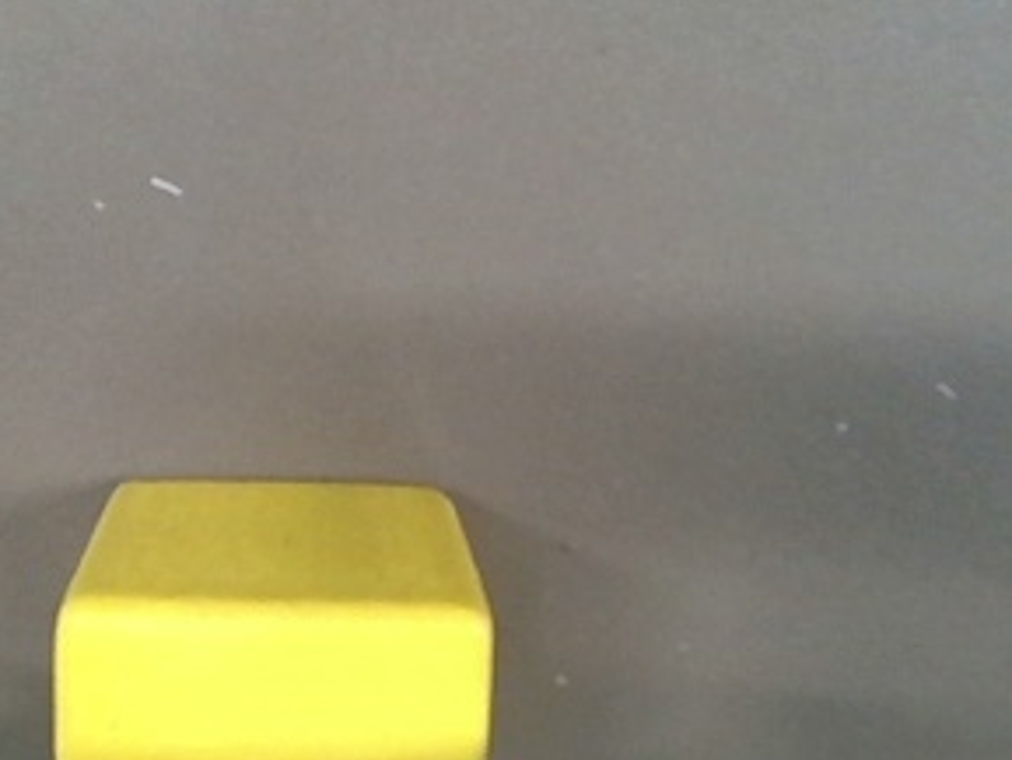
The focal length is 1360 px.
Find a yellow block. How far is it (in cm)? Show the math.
Pixel: (271, 646)
Opposite edges: (57, 738), (484, 738)
Size in the image = 484 - 57 = 427 px
Physical size ~ 4.9 cm
Depth = focal length * physical size / size in the image = 1360 * 4.9 / 427 = 15.6 cm
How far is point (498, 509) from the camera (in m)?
0.20
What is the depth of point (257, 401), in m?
0.20
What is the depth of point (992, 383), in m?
0.19
